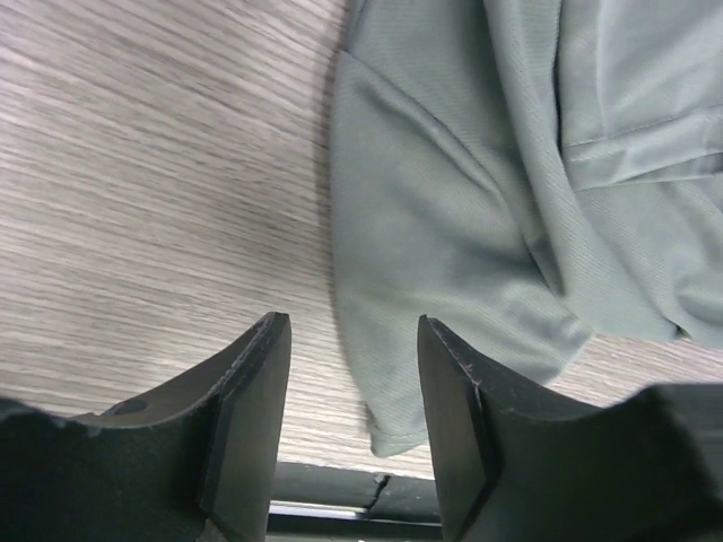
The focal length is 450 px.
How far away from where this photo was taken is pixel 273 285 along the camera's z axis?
0.536 feet

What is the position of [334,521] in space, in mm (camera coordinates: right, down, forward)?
(-14, 125, 223)

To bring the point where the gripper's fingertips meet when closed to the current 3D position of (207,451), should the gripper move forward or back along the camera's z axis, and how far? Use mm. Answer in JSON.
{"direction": "back", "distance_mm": 82}

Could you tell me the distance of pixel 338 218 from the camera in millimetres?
162

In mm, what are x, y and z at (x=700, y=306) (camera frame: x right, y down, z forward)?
(186, 18, 241)

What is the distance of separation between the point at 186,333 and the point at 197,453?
0.104 m

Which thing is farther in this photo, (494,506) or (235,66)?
(235,66)

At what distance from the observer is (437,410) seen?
0.362 ft

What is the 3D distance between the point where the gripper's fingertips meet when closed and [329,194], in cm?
4.8

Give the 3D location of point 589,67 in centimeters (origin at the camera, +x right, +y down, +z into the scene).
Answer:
(8.8, -8.0, 17.1)

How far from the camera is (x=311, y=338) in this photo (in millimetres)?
176

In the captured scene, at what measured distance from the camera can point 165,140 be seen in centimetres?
13.6

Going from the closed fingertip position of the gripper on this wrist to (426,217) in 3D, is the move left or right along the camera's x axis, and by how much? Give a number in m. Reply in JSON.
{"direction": "right", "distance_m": 0.028}

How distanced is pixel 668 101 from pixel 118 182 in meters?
0.218

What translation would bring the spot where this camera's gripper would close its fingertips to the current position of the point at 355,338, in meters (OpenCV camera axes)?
(0.000, 0.008, 0.032)

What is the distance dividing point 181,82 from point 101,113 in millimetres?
25

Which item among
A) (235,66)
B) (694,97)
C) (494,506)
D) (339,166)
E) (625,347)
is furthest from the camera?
(625,347)

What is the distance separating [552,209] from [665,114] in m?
0.073

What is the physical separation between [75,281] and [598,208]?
208mm

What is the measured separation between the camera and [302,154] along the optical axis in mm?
150

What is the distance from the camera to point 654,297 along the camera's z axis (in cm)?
22.3

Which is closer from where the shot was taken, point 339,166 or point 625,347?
point 339,166

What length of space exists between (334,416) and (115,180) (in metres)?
0.125

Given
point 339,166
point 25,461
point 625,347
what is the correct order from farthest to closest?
point 625,347
point 339,166
point 25,461

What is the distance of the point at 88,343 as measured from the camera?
0.150 meters

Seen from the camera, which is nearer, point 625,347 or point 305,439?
point 305,439

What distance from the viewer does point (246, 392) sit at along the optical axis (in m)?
0.091
